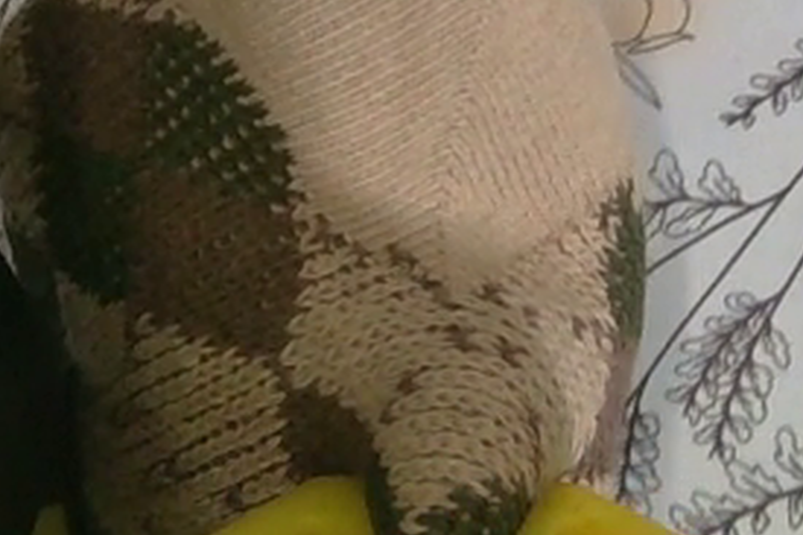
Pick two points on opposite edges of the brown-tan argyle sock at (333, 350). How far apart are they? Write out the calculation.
Actual size ≈ 5.1 cm
Edge pixels: (79, 420), (640, 266)
Size in pixels = √((640 - 79)² + (420 - 266)²) = 582 px
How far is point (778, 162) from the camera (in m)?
0.126
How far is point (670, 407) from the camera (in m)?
0.120
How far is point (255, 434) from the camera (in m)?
0.090
